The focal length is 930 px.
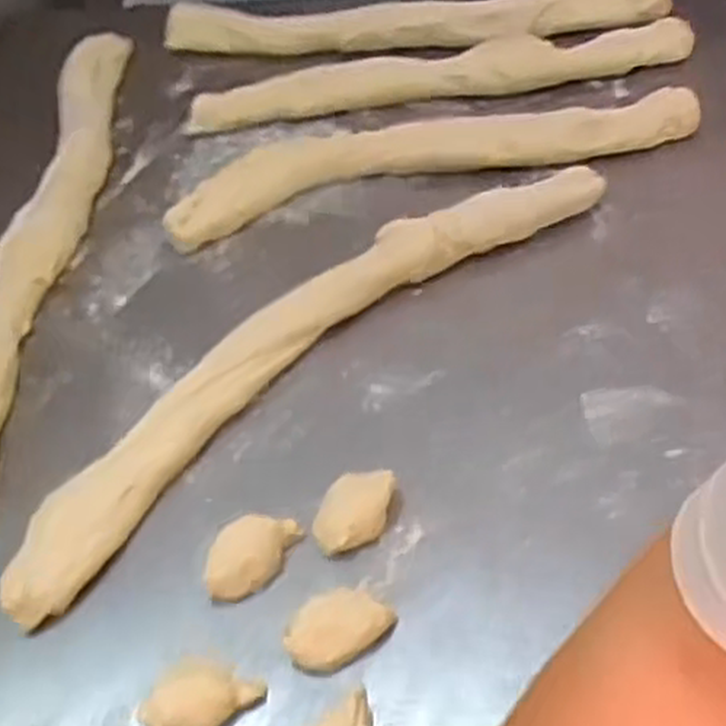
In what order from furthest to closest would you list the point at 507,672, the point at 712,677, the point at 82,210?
the point at 82,210 > the point at 507,672 > the point at 712,677

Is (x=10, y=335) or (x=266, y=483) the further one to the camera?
(x=10, y=335)

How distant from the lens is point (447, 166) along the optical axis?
2.765 feet

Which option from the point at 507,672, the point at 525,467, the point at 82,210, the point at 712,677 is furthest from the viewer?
the point at 82,210

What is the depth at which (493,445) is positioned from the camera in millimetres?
672

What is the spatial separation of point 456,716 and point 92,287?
47.4cm

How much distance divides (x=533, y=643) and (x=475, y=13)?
0.62 meters

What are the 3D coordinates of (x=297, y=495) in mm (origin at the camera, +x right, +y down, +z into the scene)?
(-48, 99, 697)

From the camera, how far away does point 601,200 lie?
781mm

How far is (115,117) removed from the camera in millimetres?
947

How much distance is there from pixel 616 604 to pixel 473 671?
0.27m

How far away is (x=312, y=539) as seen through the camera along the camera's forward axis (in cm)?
63.1

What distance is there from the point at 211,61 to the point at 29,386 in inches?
16.40

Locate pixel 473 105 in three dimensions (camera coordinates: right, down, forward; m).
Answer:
(0.106, -0.243, 0.883)

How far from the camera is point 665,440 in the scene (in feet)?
2.13

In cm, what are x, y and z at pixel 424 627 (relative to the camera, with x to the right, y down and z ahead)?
(4.1, 17.5, 60.6)

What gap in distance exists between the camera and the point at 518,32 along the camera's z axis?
2.984 feet

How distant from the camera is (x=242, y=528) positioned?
614mm

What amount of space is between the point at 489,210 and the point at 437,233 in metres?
0.05

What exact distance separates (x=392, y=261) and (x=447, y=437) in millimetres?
162

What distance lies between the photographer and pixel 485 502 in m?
0.65

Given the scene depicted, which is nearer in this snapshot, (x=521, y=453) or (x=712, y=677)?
(x=712, y=677)

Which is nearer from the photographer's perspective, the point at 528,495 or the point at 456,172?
the point at 528,495
